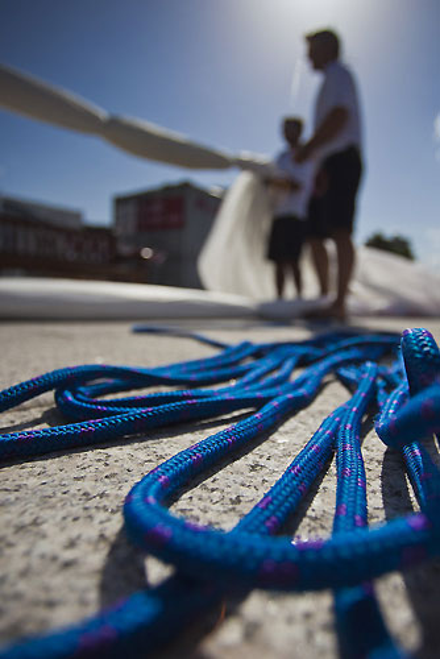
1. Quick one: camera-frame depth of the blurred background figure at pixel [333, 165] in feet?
It's 9 feet away.
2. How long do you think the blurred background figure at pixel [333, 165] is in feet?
6 feet or so.
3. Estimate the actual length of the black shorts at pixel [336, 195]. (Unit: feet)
2 feet, roughly.
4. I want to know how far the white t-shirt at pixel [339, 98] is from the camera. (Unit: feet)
Somewhere near 8 feet.
